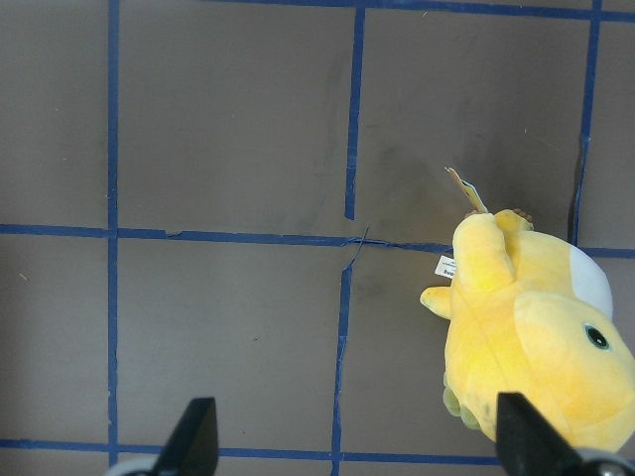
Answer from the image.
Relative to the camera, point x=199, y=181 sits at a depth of 0.466 m.
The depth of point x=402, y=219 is 0.471 m.
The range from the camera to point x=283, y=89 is 0.456 m.
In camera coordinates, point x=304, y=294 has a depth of 0.478 m.
